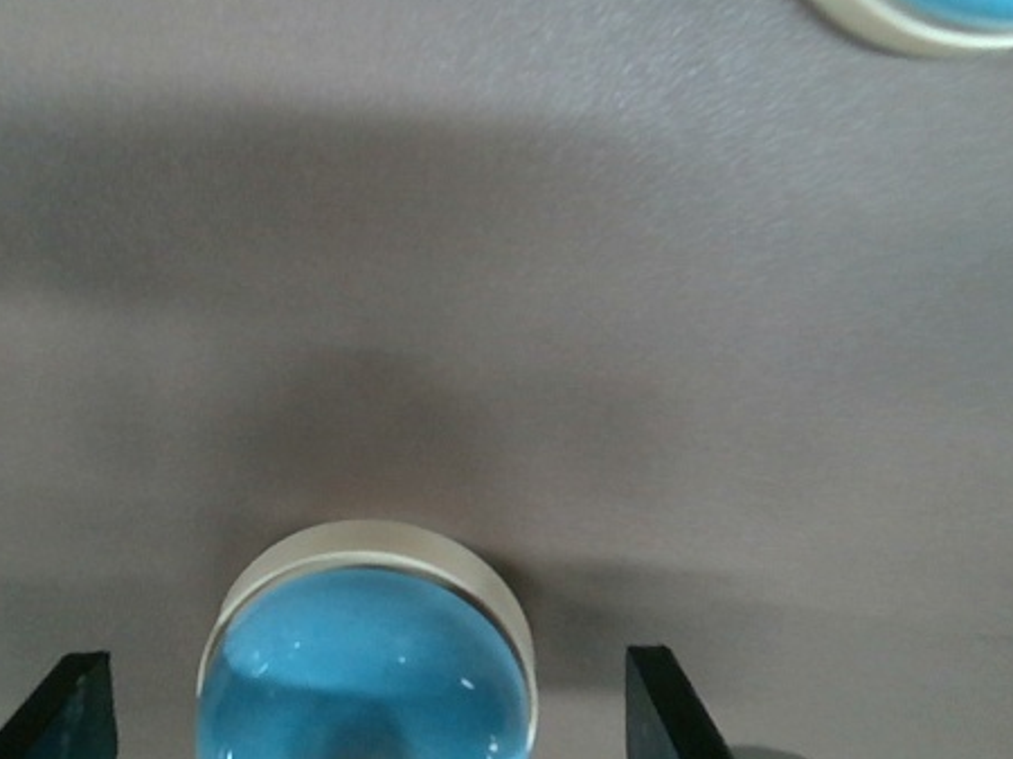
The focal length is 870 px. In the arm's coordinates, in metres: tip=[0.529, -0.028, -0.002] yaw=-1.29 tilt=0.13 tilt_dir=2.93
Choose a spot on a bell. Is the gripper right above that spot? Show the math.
Bell: pixel (363, 719)
Spot straight below the gripper: (368, 665)
Error right in the image ≈ 0.002 m
Error up in the image ≈ 0.007 m (as if seen from straight overhead; perspective puts the point's pixel below the landing spot)
Image right, in the arm's axes = (cos(yaw), sin(yaw)) = (cos(-1.29), sin(-1.29)) = (0.277, -0.961)
Image up, in the arm's axes = (-sin(yaw), cos(yaw)) = (0.961, 0.277)
Move = error right · image right + error up · image up = 0.002 · (0.277, -0.961) + 0.007 · (0.961, 0.277) = (0.007, 0.000) m
Target = tip + move = (0.529, -0.028) + (0.007, 0.000) = (0.536, -0.028) m
Length of the move = √(0.007² + 0.000²) = 0.007 m
Lined up (within 0.02 m)? 0.007 < 0.02, so yes
